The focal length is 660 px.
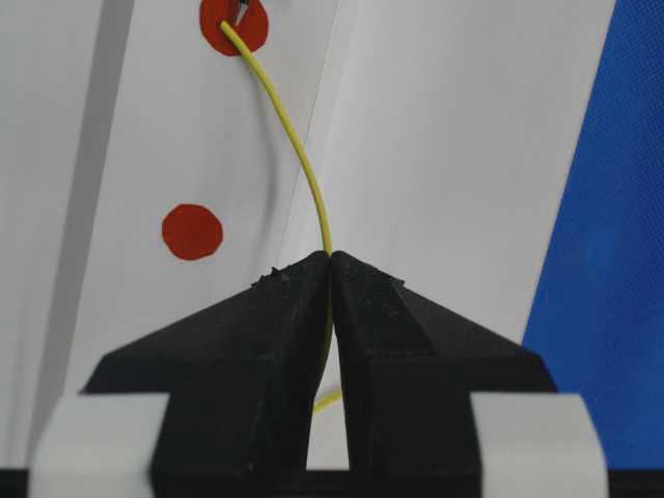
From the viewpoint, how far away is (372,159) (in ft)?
0.713

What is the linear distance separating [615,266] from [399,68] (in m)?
0.102

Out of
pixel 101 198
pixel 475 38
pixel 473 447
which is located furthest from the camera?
pixel 475 38

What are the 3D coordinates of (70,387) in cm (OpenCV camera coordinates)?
(-7.1, 4.1, 18.7)

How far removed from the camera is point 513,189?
22.2 centimetres

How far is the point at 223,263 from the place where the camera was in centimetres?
18.6

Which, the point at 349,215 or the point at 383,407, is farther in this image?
the point at 349,215

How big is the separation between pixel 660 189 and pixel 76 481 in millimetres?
220

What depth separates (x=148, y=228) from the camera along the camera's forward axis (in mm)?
182

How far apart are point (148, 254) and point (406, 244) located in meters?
0.086

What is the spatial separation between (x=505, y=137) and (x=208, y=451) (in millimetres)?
181

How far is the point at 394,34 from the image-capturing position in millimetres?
213

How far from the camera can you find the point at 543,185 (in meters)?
0.223

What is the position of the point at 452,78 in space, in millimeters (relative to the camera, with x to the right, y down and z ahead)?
(43, -55, 216)

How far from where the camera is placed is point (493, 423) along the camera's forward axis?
6.7 cm

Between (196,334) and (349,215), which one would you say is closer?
(196,334)

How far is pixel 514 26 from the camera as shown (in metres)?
0.215

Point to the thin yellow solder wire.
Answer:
(300, 155)
